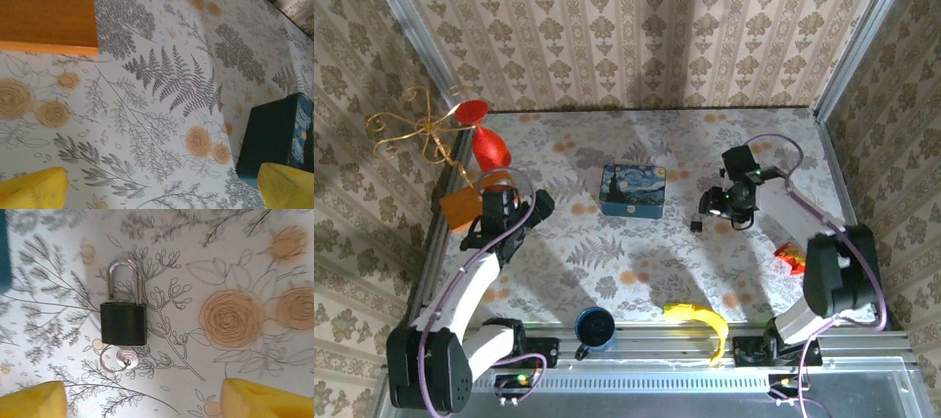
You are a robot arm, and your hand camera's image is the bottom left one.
lateral move to align with the padlock at (123, 322) (centimetres): 1.2 left
remaining stroke from fingertips to the key at (119, 361) (centimetres): 8.8
the key at (119, 361) lateral offset from the fingertips (centimetres): 1.6 left
the padlock at (123, 322) depth (centimetres): 17.7
